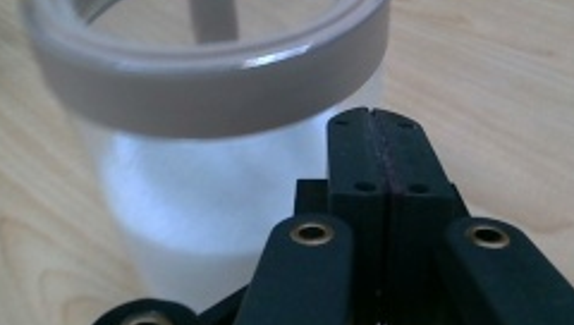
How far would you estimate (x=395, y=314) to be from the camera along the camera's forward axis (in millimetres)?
83

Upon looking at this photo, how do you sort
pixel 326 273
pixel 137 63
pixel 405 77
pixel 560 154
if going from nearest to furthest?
pixel 326 273 → pixel 137 63 → pixel 560 154 → pixel 405 77

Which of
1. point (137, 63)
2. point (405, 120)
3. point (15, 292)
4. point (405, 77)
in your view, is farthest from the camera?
point (405, 77)

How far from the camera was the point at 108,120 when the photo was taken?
0.100 meters

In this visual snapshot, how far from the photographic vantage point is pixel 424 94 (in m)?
0.224

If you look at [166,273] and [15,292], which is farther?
[15,292]

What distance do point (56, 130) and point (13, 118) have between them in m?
0.022

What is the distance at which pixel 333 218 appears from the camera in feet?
0.253

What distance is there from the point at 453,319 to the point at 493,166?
13.3cm

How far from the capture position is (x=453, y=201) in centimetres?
7.7

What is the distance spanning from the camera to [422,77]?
23.3 centimetres

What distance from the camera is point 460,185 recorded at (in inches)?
7.35

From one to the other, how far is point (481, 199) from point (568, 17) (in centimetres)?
14.7

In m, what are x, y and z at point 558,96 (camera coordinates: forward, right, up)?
(0.219, 0.120, 0.029)

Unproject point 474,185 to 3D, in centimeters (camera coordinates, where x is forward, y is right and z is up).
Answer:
(18.6, 6.9, -0.8)

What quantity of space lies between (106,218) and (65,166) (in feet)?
0.112

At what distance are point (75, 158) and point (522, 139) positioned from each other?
0.577 ft

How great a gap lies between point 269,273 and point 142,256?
90mm

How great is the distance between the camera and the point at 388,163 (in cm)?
8.9

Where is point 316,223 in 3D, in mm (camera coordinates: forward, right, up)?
(76, 5, -9)

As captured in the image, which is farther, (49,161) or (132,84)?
(49,161)

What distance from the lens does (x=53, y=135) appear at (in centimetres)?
21.7

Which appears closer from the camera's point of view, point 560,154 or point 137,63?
point 137,63
